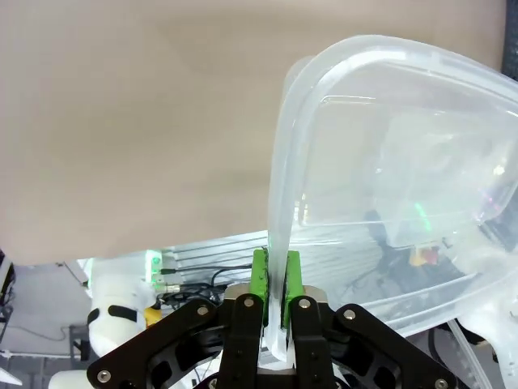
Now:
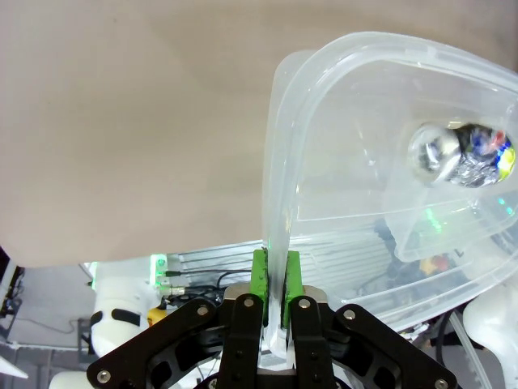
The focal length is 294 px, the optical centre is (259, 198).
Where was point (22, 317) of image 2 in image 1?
[13, 325]
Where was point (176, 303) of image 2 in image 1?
[170, 302]
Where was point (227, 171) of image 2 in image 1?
[224, 163]
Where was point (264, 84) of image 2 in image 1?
[260, 79]
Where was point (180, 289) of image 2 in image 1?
[176, 287]
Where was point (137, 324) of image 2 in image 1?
[135, 320]
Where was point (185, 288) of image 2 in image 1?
[180, 285]
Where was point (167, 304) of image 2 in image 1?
[162, 303]
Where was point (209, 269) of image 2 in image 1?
[203, 266]
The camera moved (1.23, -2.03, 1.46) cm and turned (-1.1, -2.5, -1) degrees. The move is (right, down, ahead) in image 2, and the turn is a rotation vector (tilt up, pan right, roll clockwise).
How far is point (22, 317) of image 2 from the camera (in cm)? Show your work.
In image 1: (13, 325)
Lens distortion: too large to triangulate
Estimated depth ≈ 201.9 cm
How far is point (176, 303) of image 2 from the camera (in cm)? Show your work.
In image 1: (170, 302)
Lens distortion: too large to triangulate
Estimated depth ≈ 75.5 cm
